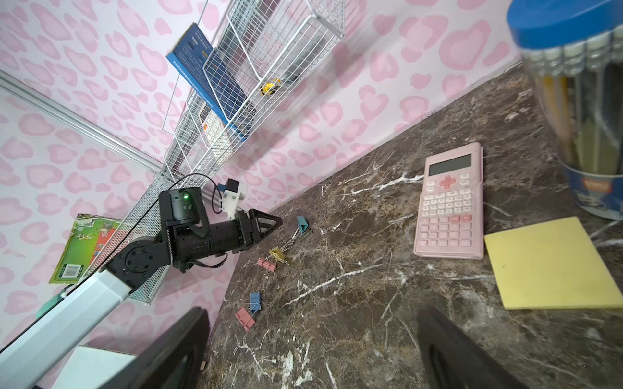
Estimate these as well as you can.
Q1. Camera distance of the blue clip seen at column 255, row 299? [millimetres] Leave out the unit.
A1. 603

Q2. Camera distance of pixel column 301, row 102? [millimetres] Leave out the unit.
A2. 528

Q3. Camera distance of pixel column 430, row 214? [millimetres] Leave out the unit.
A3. 320

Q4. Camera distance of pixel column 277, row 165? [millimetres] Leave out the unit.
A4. 715

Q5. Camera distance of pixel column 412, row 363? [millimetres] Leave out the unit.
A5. 264

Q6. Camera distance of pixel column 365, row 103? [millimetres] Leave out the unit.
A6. 494

